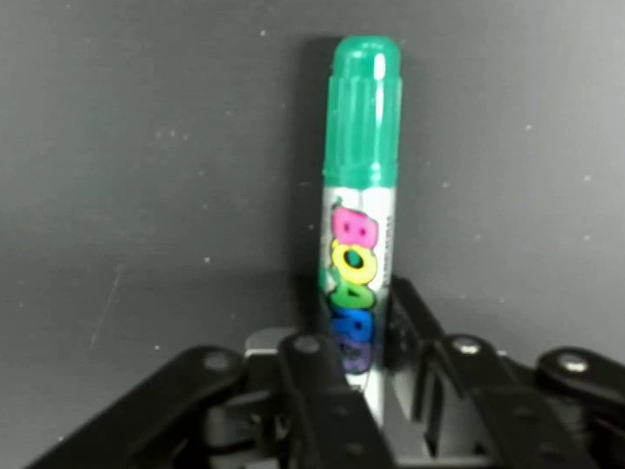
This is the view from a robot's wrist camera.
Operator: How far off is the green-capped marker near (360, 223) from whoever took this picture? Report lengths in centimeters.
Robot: 15.4
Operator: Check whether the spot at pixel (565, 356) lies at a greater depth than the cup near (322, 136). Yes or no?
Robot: cup not found
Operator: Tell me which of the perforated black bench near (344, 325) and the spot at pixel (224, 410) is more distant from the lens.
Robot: can't see any perforated black bench
